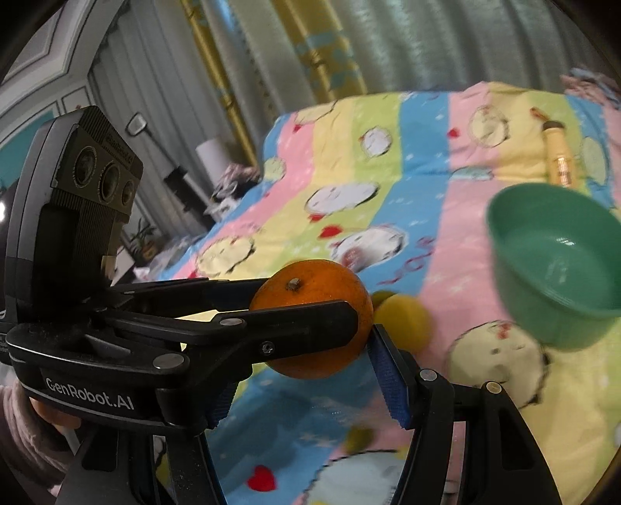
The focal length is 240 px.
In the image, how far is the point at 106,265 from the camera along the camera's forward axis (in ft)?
0.314

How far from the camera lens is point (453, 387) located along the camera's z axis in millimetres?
65

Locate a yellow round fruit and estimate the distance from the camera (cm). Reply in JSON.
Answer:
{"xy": [401, 320], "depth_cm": 18.4}

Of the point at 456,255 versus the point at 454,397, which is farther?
the point at 456,255

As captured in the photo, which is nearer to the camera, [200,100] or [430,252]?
[430,252]

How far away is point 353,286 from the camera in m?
0.110

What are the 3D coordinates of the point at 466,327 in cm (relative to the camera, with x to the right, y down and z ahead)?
(15.2, 5.9, 18.8)

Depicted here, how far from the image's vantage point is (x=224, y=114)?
1117mm

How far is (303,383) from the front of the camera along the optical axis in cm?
20.9

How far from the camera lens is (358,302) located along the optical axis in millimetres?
106

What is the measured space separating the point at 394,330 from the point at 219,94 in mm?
1420

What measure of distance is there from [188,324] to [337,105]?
2.262 feet

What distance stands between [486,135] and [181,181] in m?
1.491

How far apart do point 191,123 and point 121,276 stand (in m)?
1.446

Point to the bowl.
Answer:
(555, 264)

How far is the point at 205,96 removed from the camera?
1056 mm

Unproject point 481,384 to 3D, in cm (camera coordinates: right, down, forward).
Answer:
(14.3, 9.8, 14.1)

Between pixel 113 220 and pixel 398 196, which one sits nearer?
pixel 113 220

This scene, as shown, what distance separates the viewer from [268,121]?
1011 millimetres
